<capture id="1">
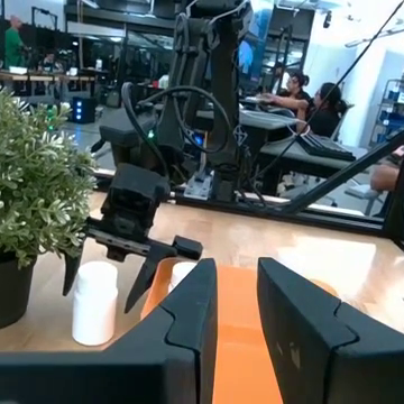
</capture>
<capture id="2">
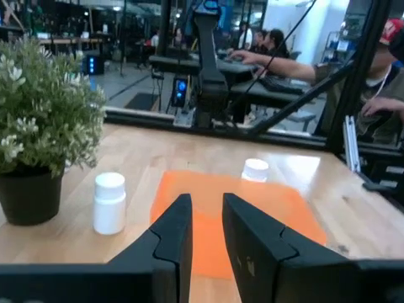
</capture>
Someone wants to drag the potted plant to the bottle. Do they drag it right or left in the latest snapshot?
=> right
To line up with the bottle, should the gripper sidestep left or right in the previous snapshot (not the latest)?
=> left
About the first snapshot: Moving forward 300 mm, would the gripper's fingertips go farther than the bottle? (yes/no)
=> Yes.
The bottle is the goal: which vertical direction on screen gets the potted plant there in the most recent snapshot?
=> down
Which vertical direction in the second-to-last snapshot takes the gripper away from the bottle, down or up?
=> up
